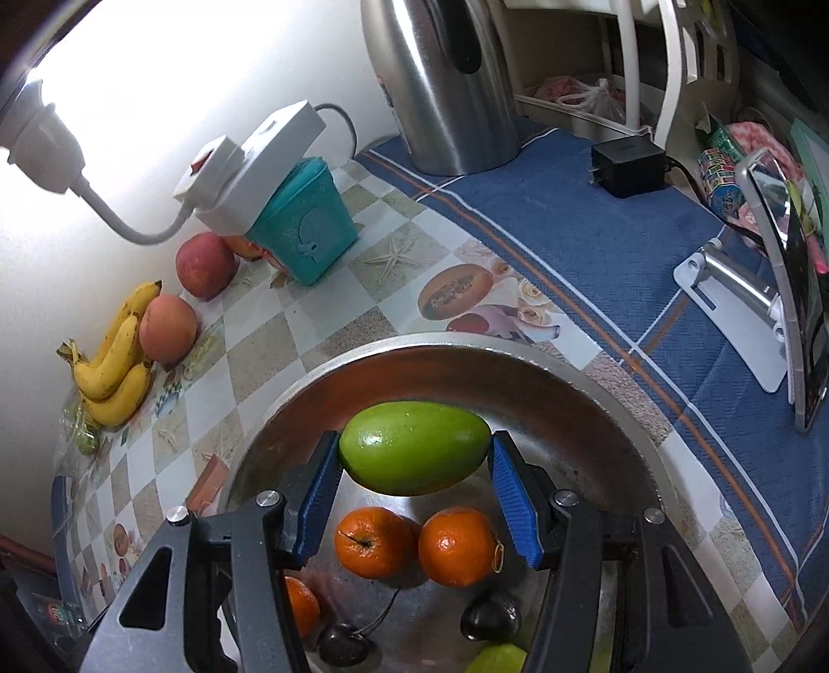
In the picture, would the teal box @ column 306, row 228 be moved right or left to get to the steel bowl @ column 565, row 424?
right
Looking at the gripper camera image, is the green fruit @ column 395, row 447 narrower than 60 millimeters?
yes
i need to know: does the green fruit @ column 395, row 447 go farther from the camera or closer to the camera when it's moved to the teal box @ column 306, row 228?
farther
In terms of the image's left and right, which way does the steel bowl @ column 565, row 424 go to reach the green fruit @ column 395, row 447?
left
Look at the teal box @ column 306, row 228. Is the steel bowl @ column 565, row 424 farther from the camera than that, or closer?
closer
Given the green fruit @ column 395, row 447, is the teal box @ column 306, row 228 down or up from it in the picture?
up
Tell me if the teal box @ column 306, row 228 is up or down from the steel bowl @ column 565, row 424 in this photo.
up
